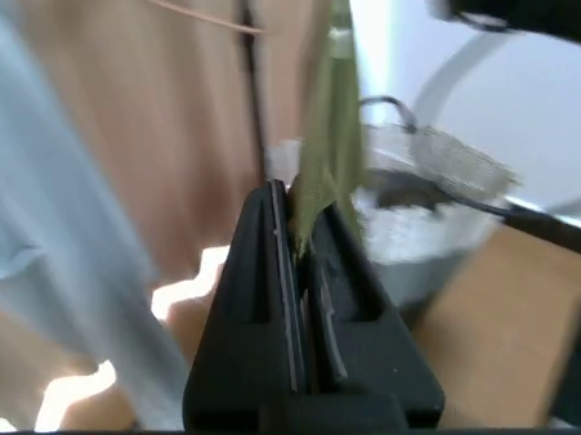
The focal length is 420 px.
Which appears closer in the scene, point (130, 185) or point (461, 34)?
point (130, 185)

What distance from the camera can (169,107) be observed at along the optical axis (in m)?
0.879

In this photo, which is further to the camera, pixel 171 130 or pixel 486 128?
pixel 486 128

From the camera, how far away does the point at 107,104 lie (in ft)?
2.529

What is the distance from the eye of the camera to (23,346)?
2.702 feet

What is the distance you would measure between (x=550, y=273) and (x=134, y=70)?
1.219m

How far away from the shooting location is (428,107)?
137.4 cm

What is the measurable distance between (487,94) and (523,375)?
75.1 centimetres

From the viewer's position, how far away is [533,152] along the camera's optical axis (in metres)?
1.242

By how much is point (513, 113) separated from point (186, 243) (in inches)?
38.43

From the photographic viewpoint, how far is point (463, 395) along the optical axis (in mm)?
1002

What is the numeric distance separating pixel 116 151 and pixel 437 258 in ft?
2.265

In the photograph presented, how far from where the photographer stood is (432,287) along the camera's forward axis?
3.147ft

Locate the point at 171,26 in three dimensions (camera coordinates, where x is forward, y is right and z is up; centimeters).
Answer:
(80.2, -23.4, 37.5)

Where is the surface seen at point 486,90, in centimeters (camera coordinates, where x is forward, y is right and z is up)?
(123.5, 55.0, 36.0)

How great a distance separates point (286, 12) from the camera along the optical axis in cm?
102.3

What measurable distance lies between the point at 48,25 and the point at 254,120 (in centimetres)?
54.2

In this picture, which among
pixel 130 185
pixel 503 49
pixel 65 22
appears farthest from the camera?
pixel 503 49

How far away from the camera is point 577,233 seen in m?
1.271

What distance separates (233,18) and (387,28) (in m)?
0.608

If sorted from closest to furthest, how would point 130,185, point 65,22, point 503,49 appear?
point 65,22 → point 130,185 → point 503,49

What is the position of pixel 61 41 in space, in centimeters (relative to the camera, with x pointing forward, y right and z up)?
(65.8, -37.9, 29.1)

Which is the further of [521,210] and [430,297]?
[521,210]
